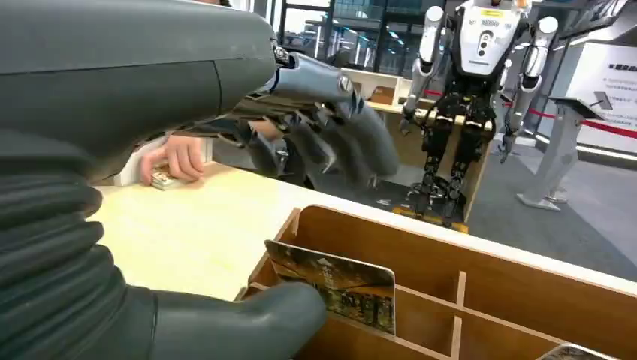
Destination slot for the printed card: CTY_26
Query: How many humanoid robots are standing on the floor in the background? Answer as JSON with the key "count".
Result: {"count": 1}
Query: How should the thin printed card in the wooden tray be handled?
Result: Grip it lightly by its edges so that it doesn't bend or get scratched.
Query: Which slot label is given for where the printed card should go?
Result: CTY_26
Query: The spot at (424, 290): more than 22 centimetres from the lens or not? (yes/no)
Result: No.
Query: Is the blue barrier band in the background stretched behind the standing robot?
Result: The band is red, not blue.
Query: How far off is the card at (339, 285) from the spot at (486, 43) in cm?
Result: About 175.4 centimetres.
